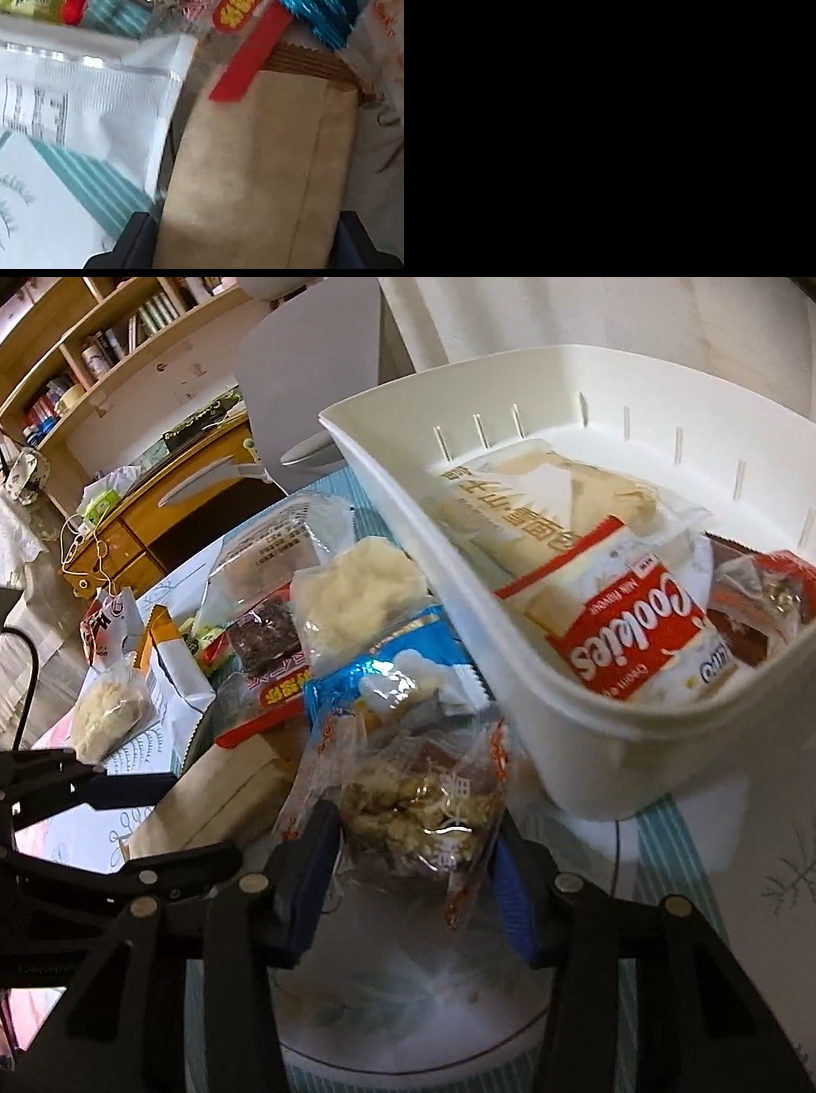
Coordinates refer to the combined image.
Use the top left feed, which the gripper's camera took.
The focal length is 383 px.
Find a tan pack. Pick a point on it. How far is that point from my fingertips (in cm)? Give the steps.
Where the fingertips would meet: at (238, 225), depth ≈ 13.1 cm
Tan pack: at (254, 233), depth ≈ 10.8 cm
Ahead = object depth - fingertip depth = 10.8 - 13.1 = -2.3 cm
Right of the fingertips ≈ 0.5 cm
Down from the fingertips ≈ -0.4 cm
Total distance = √(ahead² + right² + down²) = √((-2.3)² + 0.5² + (-0.4)²) = 2.4 cm
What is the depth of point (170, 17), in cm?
13.1
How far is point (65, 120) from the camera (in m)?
0.11
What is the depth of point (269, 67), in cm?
12.3
